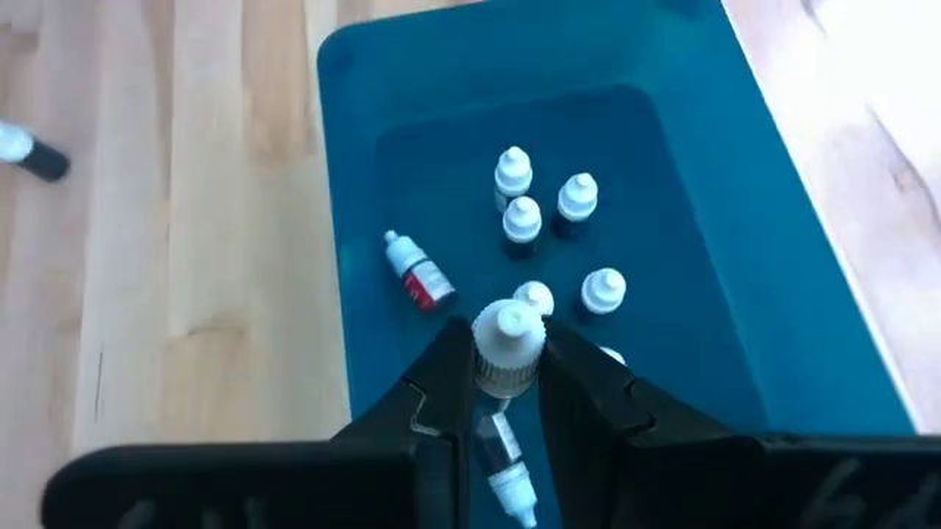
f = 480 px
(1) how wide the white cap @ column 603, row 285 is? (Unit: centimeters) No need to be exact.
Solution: 2 cm
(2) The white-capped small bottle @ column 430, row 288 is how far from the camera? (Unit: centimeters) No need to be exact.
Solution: 22 cm
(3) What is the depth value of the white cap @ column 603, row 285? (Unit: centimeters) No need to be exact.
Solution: 20 cm
